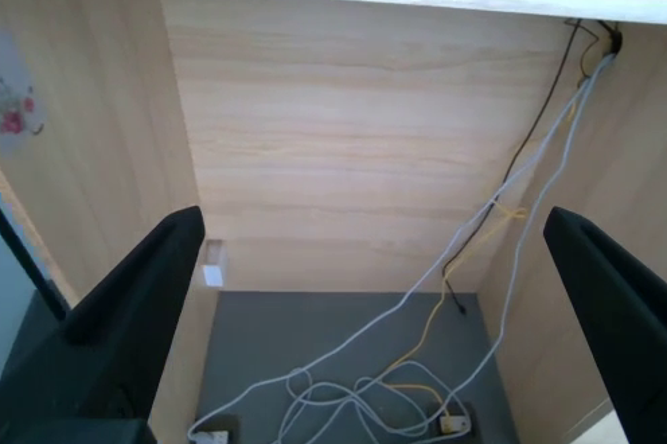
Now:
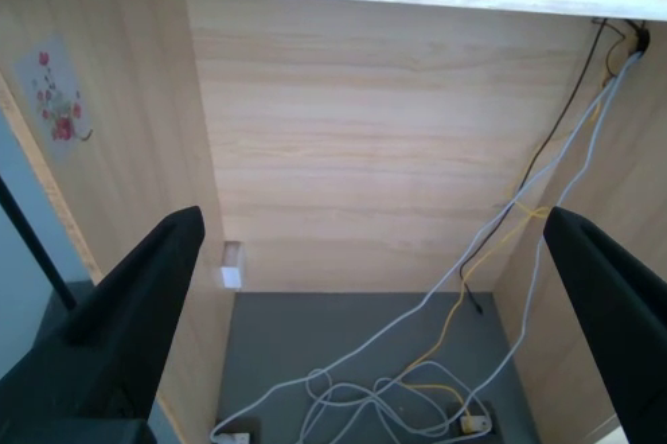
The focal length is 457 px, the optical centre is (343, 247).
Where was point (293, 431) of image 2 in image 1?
[272, 429]
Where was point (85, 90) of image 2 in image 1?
[39, 85]
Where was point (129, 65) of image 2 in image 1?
[93, 61]
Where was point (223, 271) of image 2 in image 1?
[205, 269]
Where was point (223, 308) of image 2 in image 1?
[206, 307]
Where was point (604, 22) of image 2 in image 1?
[578, 23]
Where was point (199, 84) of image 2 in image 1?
[177, 81]
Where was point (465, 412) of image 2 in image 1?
[445, 412]
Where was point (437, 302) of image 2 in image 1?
[419, 302]
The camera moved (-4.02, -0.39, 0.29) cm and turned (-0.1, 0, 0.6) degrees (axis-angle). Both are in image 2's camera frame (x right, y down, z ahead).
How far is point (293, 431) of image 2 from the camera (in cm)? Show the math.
In image 1: (272, 429)
Lens distortion: small
Without the rotation = (272, 429) rotated by (0.1, 0, -0.6) degrees = (274, 429)
Disparity in x = 274 - 293 = -19 px
Pixels from centre = 274 - 343 = -69 px
Depth = (focal length * move right - pixels from centre * move ahead) / disparity = (457 * (-4.02) - (-69) * 0.29) / (-19) = (-1837.14 - (-20.01)) / (-19) = -1817.13 / (-19) = 95.6 cm
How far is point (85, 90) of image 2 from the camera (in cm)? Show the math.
In image 1: (39, 85)
Lens distortion: small
Without the rotation = (39, 85) rotated by (0.1, 0, -0.6) degrees = (37, 87)
Disparity in x = 37 - 85 = -48 px
Pixels from centre = 37 - 343 = -306 px
Depth = (focal length * move right - pixels from centre * move ahead) / disparity = (457 * (-4.02) - (-306) * 0.29) / (-48) = (-1837.14 - (-88.74)) / (-48) = -1748.4 / (-48) = 36.4 cm
